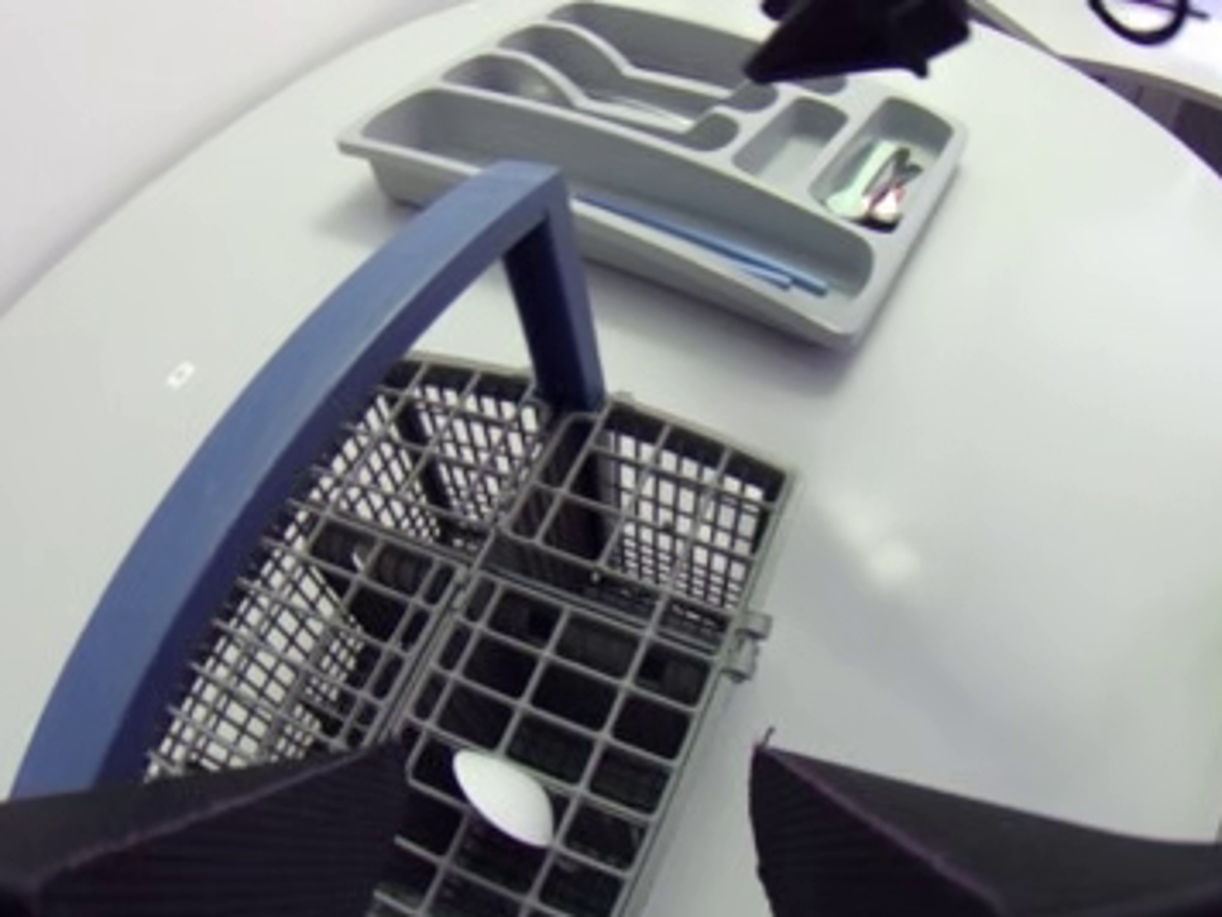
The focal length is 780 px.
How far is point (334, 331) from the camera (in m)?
0.115
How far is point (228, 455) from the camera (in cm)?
10.2
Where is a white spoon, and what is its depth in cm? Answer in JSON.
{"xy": [502, 798], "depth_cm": 15.6}
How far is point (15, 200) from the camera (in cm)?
44.9
